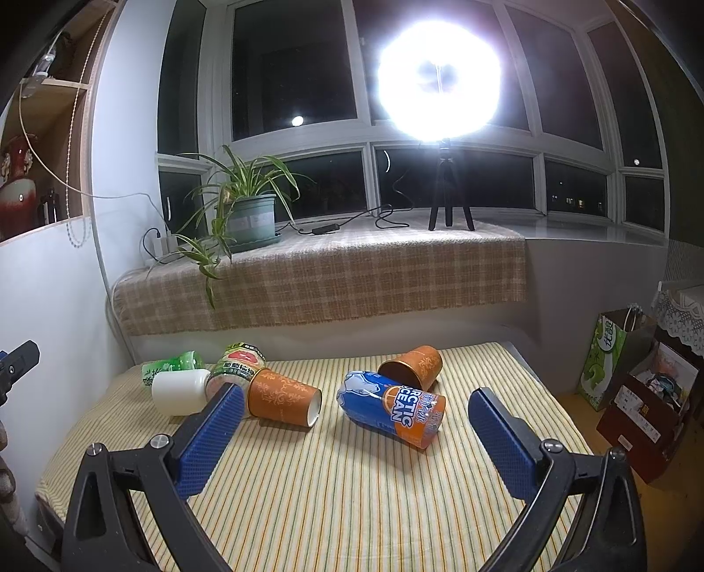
* **camera-to-orange cup at (284, 398) distance:** 31 cm
* **depth reading for the surface at (526, 124):** 97 cm
* **3D distance between the surface at (216, 305) and the orange cup at (284, 398):** 27 cm
* **closer to camera (the surface at (466, 226) vs the surface at (168, 226)):** The surface at (466, 226)
* **the surface at (497, 310) depth (from camera):** 49 cm
* **depth to the surface at (216, 305):** 48 cm
* **range to the surface at (138, 185):** 56 cm
* **depth reading for the surface at (486, 477):** 22 cm
